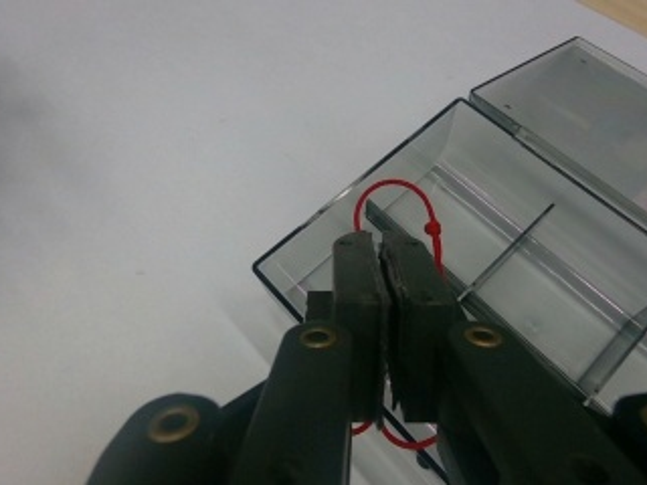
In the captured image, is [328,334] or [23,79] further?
[23,79]

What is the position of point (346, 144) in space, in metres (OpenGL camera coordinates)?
(0.013, 0.055, -0.247)

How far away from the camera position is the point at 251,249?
0.224 meters

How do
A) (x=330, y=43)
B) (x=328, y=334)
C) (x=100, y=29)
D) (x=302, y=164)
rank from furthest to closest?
(x=100, y=29) > (x=330, y=43) > (x=302, y=164) > (x=328, y=334)

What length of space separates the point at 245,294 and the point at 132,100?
0.151 m

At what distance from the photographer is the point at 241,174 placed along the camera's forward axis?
244mm

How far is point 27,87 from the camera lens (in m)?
0.286

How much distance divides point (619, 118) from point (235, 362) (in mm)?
241

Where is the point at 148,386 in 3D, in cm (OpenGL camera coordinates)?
(-7.8, -6.5, -19.9)

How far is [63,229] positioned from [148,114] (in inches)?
3.29

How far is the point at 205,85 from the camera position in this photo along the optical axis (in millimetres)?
274

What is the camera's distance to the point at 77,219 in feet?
0.786

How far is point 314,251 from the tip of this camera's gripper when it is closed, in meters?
0.086

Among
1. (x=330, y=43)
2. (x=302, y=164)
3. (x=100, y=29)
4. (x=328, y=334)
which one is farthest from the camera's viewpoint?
(x=100, y=29)

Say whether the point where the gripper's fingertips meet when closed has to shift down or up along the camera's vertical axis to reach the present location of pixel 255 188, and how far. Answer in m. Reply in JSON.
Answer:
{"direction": "up", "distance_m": 0.035}

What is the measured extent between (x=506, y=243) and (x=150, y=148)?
7.95 inches

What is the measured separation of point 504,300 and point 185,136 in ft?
0.641

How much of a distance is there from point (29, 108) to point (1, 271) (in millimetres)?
111

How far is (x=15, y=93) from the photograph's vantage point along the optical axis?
0.932ft

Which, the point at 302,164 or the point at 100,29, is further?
the point at 100,29

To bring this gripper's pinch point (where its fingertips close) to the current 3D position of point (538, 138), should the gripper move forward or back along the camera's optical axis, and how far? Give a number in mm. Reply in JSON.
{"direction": "forward", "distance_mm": 72}

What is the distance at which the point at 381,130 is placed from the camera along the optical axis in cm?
24.9

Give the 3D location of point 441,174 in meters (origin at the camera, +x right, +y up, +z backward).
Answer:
(0.062, 0.036, -0.230)

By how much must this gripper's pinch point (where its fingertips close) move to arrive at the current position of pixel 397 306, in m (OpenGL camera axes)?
(0.001, -0.005, 0.034)

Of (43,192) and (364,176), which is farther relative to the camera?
(43,192)

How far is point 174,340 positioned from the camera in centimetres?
20.7

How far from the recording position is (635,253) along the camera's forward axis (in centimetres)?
19.2
